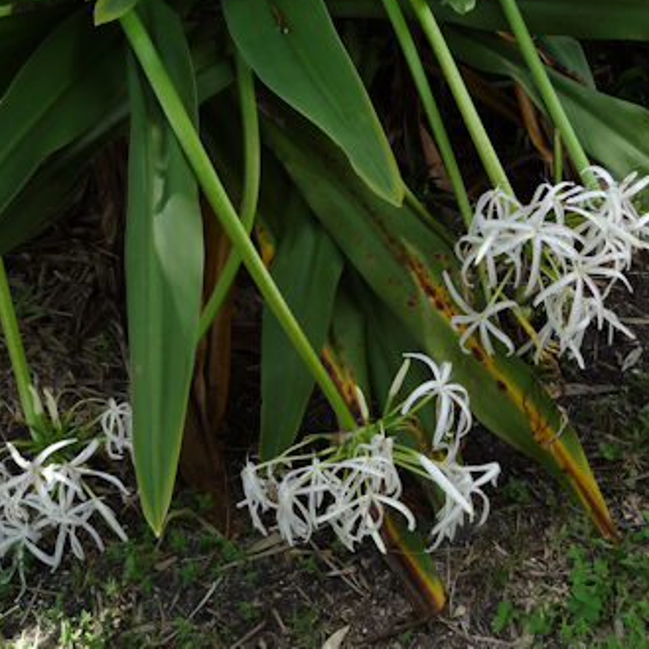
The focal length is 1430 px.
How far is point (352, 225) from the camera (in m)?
1.762
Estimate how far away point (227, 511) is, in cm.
183.9
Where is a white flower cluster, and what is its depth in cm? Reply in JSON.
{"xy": [373, 472], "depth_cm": 138.7}
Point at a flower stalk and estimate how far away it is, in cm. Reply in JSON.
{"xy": [247, 190], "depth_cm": 159.0}
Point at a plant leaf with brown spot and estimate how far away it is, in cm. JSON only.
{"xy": [429, 306], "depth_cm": 170.4}
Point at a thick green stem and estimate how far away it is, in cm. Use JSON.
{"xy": [227, 208], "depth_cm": 146.3}
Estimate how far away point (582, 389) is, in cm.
200.1
